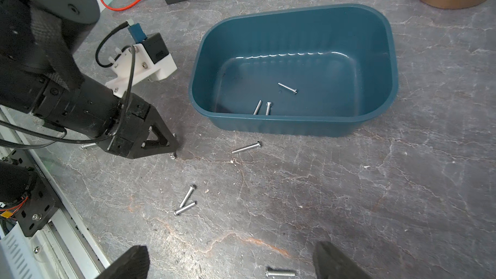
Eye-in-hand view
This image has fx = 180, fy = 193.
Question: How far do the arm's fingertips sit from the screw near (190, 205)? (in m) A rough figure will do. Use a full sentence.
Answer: The gap between the jaw tips and the screw near (190, 205) is about 0.18 meters.

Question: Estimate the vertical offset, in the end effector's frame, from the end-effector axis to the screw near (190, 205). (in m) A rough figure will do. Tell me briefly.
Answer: You'd move 0.09 meters down.

